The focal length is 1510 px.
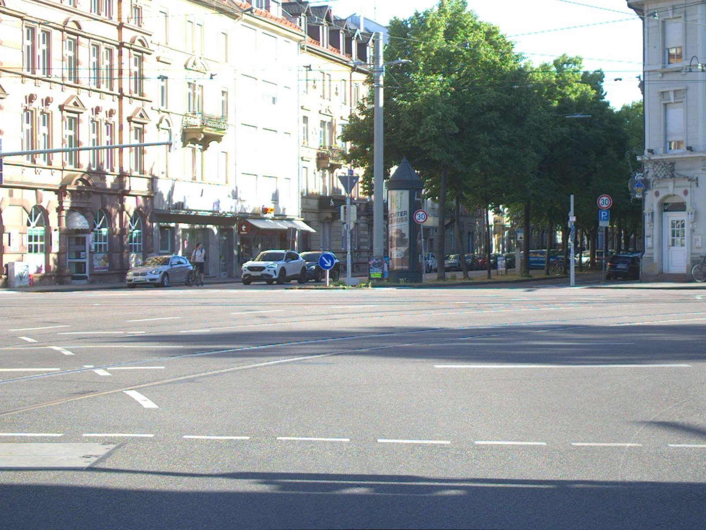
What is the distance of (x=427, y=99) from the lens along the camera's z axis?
2652 inches

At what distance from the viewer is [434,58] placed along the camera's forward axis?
68233mm

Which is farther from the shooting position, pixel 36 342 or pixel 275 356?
pixel 36 342

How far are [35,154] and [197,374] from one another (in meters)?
50.4

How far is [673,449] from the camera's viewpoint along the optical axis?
10.8 meters

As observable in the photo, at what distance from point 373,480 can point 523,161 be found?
60750mm

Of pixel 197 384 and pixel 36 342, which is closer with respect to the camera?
pixel 197 384

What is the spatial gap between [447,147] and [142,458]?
191 feet

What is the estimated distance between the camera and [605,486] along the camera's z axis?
913 cm

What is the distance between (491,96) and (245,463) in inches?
2343

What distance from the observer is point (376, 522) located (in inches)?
312

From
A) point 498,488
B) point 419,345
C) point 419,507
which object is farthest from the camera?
point 419,345

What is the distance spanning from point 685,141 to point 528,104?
1281 centimetres

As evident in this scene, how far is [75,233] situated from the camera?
67920mm

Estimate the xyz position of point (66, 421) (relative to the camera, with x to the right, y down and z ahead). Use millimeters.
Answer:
(-2220, 1204, 11756)

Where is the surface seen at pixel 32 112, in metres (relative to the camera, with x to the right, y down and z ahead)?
(-13.53, -6.40, 64.07)

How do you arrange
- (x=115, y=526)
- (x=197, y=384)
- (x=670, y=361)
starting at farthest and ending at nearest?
(x=670, y=361) → (x=197, y=384) → (x=115, y=526)

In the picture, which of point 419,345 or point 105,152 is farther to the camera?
point 105,152

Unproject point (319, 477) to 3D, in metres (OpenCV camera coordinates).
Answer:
(-0.20, 1.29, 9.28)

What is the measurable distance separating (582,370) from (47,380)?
5.80 meters

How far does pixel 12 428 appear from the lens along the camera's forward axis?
1139 centimetres

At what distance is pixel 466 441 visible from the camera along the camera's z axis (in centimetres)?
1102

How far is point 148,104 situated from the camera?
7483 centimetres
